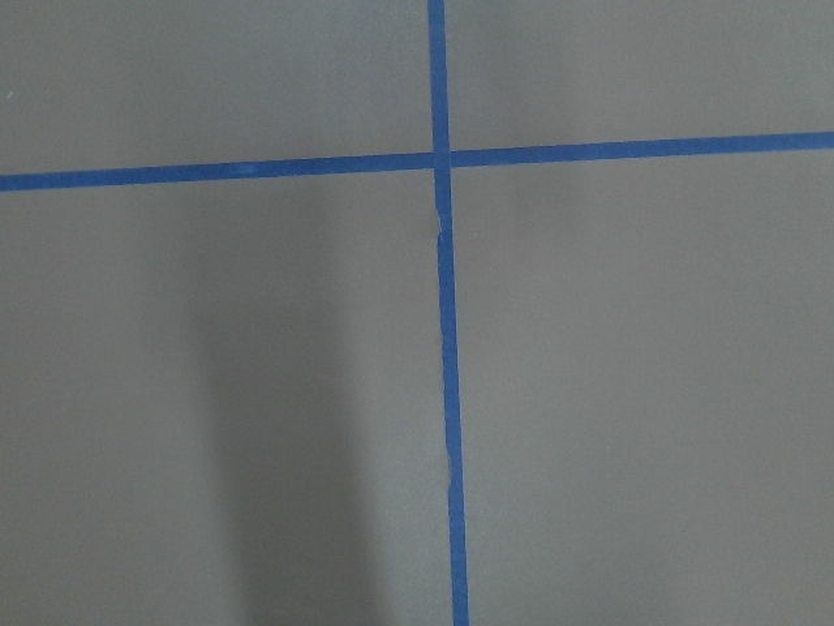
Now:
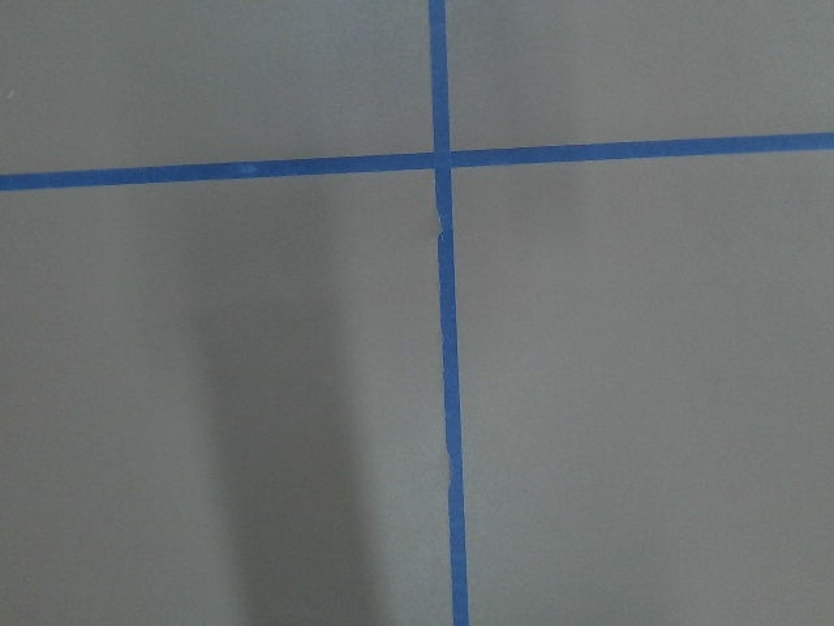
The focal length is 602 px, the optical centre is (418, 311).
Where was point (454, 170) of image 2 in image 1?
[453, 170]
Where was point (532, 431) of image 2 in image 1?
[531, 430]
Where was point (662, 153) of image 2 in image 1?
[662, 152]
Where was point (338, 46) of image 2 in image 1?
[337, 46]
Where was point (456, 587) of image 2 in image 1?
[456, 587]
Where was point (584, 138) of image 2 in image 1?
[583, 138]
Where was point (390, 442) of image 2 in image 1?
[390, 442]
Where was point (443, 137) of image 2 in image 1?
[442, 137]
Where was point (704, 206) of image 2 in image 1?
[704, 206]
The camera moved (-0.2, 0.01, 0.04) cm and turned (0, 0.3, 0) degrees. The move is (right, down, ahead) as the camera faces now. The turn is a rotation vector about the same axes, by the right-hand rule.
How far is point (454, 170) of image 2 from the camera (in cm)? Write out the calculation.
Same point in image 1: (453, 170)
Lens distortion: small
With the camera's turn undone = (453, 170) rotated by (0, -0.3, 0) degrees = (450, 170)
Shift in x = 450 - 454 = -4 px, too small to triangulate
Depth: about 37.3 cm
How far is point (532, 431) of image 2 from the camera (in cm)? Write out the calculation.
Same point in image 1: (531, 430)
Lens distortion: small
With the camera's turn undone = (531, 430) rotated by (0, -0.3, 0) degrees = (528, 430)
Shift in x = 528 - 532 = -4 px, too small to triangulate
Depth: about 38.3 cm
